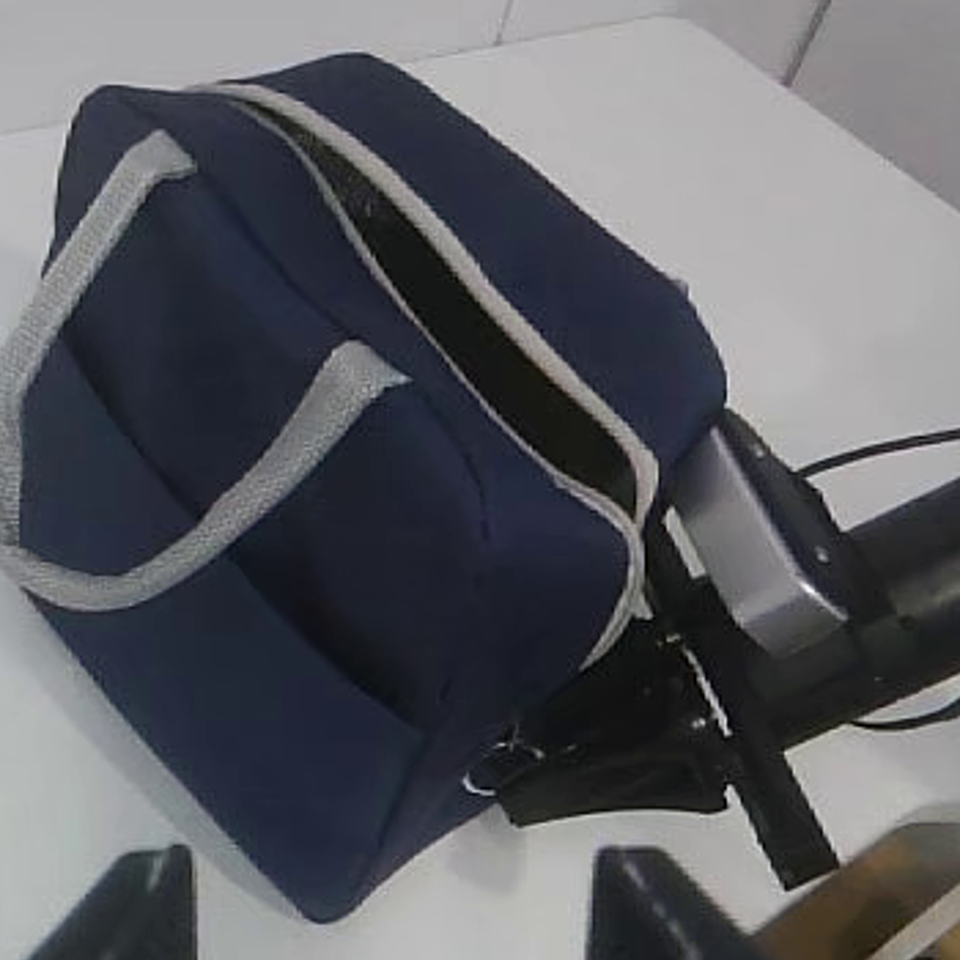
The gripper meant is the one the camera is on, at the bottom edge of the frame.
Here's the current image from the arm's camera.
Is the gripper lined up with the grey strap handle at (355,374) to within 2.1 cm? yes
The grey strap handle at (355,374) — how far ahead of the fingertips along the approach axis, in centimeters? About 25.8 cm, forward only.
